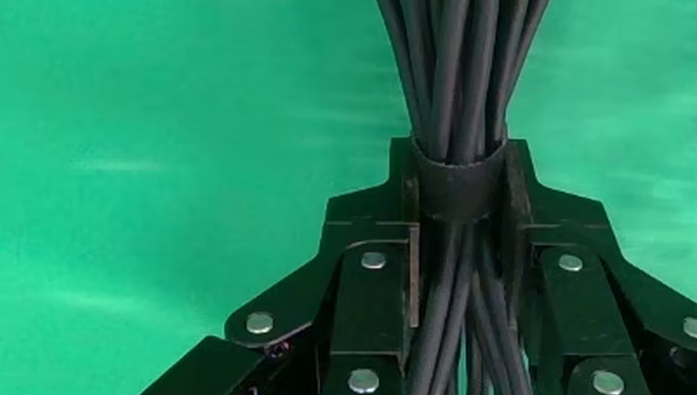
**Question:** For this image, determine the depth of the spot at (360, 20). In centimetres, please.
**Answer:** 19 centimetres

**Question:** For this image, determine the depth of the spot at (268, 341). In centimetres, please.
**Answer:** 11 centimetres

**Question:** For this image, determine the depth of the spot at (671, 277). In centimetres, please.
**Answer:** 19 centimetres

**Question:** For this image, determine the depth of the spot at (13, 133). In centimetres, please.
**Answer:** 22 centimetres

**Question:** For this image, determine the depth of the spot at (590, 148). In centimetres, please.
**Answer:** 19 centimetres

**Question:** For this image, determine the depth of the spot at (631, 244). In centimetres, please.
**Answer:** 19 centimetres

